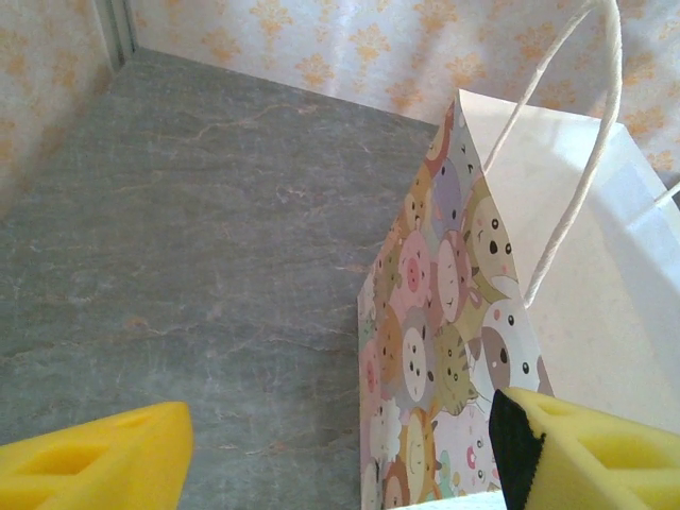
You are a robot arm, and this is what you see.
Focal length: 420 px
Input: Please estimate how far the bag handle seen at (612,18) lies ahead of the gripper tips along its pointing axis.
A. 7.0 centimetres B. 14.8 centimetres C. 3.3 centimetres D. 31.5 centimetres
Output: A
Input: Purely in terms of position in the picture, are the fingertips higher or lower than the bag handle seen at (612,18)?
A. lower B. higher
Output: A
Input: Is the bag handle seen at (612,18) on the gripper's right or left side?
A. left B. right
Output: B
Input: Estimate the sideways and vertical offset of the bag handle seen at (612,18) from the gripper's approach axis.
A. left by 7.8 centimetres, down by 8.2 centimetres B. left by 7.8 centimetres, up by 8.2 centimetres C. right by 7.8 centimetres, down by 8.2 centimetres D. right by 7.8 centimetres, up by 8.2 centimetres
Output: D
